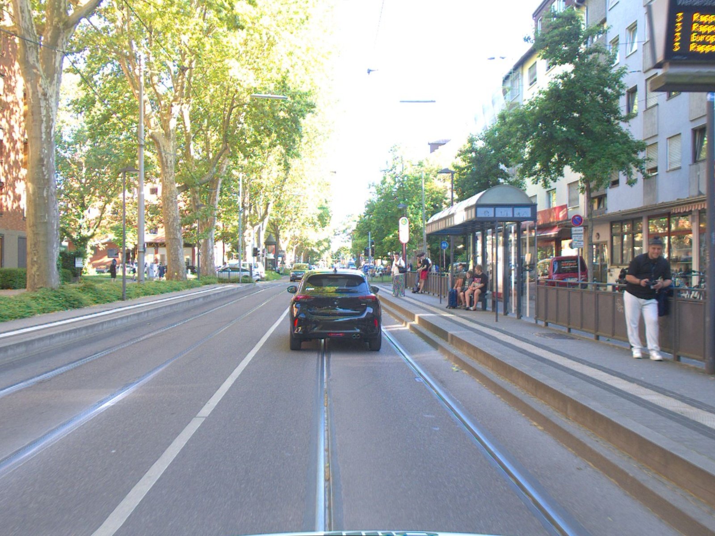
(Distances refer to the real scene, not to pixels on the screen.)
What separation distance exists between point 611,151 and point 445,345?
51.0ft

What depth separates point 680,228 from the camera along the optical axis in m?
28.8

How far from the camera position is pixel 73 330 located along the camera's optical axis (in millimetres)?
13629

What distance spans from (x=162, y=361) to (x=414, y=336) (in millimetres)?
5831

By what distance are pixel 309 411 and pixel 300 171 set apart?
66.3 meters

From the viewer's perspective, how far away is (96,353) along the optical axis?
1270 centimetres

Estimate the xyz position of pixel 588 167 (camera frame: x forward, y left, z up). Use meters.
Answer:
(26.14, -8.33, 3.45)

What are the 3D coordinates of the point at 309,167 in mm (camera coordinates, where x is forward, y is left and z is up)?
(72417, 4853, 9671)

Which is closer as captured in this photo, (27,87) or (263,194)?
(27,87)

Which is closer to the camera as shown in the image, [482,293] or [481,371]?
[481,371]

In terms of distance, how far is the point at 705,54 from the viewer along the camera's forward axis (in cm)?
618

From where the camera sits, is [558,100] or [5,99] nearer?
[558,100]

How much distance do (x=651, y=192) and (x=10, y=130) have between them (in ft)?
118

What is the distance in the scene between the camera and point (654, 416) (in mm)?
5777

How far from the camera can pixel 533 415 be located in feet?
24.3

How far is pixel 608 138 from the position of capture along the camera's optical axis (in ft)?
86.5

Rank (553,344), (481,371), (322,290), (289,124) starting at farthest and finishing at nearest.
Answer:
(289,124) > (322,290) > (553,344) > (481,371)

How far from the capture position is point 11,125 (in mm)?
43363

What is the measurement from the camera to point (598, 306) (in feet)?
41.4

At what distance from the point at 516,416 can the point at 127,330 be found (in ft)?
38.2

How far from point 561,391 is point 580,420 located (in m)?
0.66

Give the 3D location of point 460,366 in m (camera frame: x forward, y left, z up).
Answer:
(10.91, -1.56, -1.42)

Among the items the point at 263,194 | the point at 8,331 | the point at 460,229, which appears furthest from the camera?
the point at 263,194
